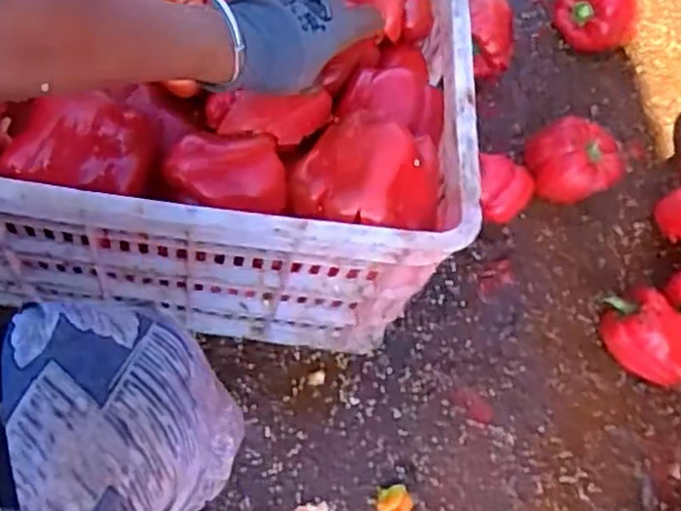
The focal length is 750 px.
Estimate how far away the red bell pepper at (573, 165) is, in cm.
88.4
